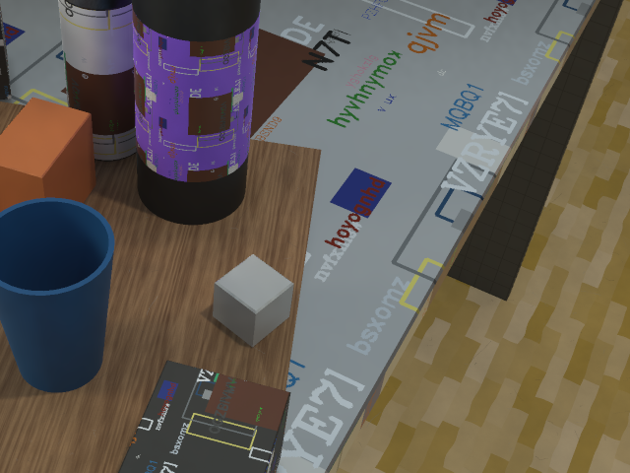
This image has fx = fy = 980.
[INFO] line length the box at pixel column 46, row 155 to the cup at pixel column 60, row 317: 14 cm
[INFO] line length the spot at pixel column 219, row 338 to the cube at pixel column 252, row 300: 4 cm
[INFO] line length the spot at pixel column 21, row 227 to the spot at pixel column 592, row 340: 117 cm
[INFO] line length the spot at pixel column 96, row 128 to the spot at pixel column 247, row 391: 26 cm
